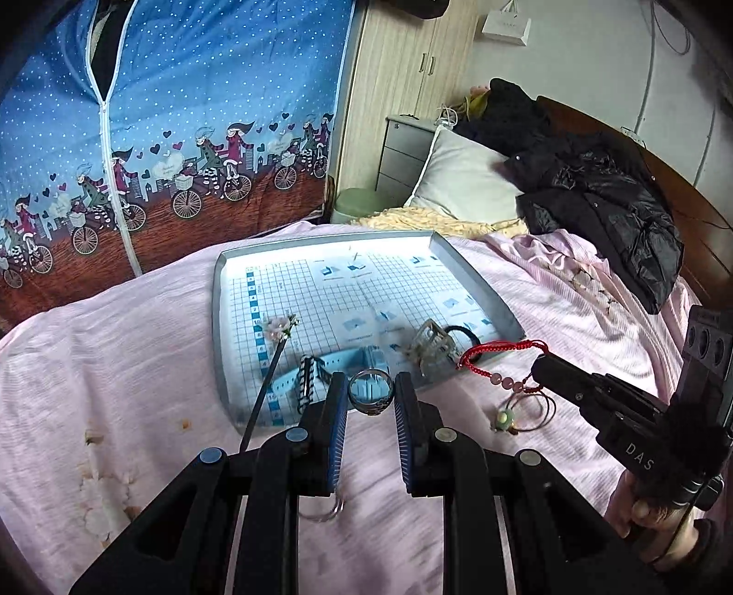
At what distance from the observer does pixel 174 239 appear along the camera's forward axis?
74.9 cm

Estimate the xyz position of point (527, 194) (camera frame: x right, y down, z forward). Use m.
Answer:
(0.458, -0.299, 0.675)

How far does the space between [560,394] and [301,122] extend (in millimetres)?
989

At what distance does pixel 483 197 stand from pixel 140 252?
3.492 feet

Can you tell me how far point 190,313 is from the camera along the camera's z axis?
29.9 cm

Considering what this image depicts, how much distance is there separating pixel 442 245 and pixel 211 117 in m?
0.716

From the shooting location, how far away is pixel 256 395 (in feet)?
0.821

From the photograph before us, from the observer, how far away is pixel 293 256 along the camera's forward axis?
0.400 meters

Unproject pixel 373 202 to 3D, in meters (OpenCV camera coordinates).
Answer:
(0.030, -0.387, 1.110)

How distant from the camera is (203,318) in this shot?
29.9 cm

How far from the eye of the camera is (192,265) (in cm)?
36.7

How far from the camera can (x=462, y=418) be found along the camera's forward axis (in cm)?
26.9

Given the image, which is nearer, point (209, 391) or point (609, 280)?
point (209, 391)

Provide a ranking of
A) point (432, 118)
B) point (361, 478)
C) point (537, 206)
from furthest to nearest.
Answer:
point (432, 118) > point (537, 206) > point (361, 478)

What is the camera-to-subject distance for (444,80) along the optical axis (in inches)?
40.81

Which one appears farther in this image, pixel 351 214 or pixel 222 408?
pixel 351 214

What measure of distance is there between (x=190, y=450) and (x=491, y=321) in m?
0.403
